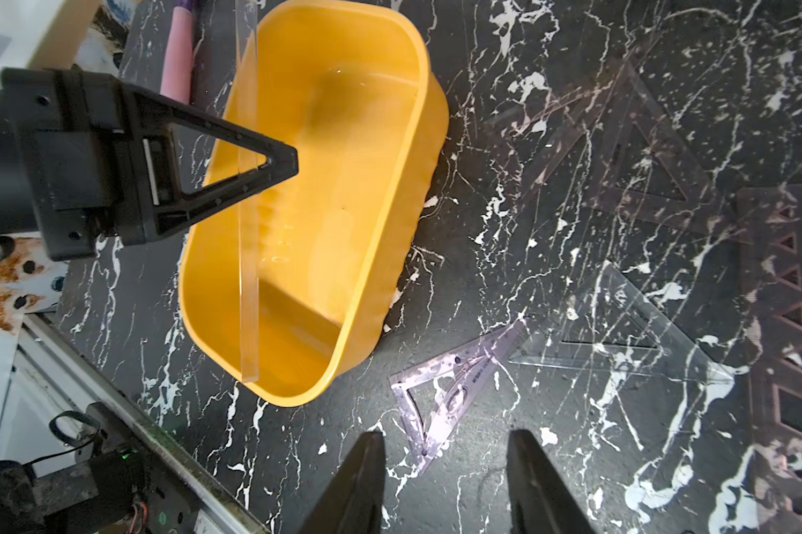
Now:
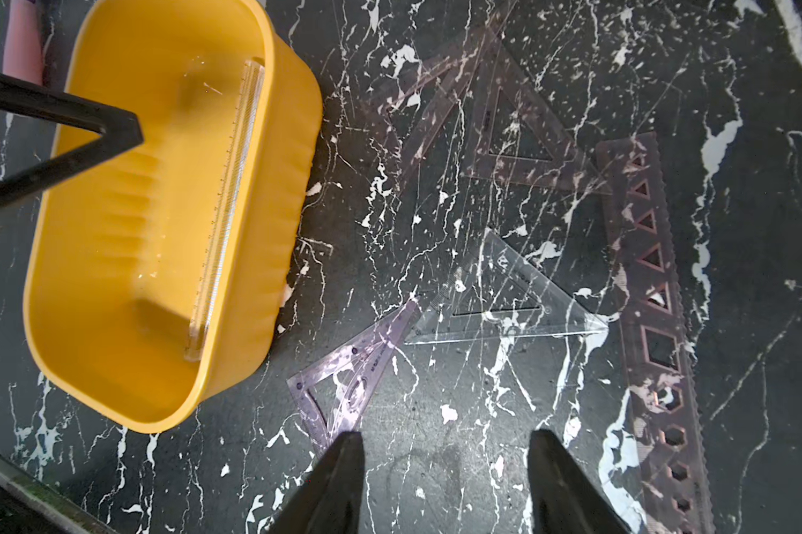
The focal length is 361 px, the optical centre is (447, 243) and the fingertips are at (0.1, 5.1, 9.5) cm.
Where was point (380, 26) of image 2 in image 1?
[511, 52]
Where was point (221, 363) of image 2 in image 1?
[345, 355]
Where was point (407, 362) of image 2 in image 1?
[510, 379]
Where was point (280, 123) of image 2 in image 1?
[421, 142]
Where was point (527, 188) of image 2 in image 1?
[654, 226]
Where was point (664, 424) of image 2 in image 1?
[791, 491]
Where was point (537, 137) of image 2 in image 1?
[671, 175]
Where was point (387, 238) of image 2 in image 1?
[499, 257]
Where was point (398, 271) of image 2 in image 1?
[508, 291]
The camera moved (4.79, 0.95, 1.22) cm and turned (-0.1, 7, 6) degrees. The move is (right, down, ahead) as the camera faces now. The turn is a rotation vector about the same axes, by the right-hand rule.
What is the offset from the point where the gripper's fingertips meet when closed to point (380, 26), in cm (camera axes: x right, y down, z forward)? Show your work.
Same point in image 1: (511, 52)
Lens distortion: small
Corrected for the turn = (511, 52) rotated by (0.1, -7, -6) degrees = (446, 50)
Parallax in x = 446 - 380 = 66 px
Pixels from centre = 446 - 447 = -1 px
Depth = (focal length * move right - pixels from centre * move ahead) / parallax = (361 * 4.79 - (-1) * 1.22) / 66 = (1729.19 - (-1.22)) / 66 = 1730.41 / 66 = 26.2 cm
Right of the camera ~ -4.8 cm
Down from the camera ~ -14.7 cm
From the fingertips = (right, down, depth) - fingertips = (-4.8, -14.7, 26.2) - (0.1, 5.1, 9.5) = (-4.9, -19.8, 16.7) cm
Between the fingers? no
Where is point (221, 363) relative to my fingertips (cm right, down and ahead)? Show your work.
Same point in image 1: (345, 355)
Lens distortion: small
Corrected for the turn = (345, 355) rotated by (0.1, -7, -6) degrees = (309, 372)
Parallax in x = 309 - 221 = 88 px
Pixels from centre = 309 - 447 = -138 px
Depth = (focal length * move right - pixels from centre * move ahead) / parallax = (361 * 4.79 - (-138) * 1.22) / 88 = (1729.19 - (-168.36)) / 88 = 1897.55 / 88 = 21.6 cm
Right of the camera ~ -13.5 cm
Down from the camera ~ 6.7 cm
From the fingertips = (right, down, depth) - fingertips = (-13.5, 6.7, 21.6) - (0.1, 5.1, 9.5) = (-13.6, 1.6, 12.1) cm
Between the fingers? no
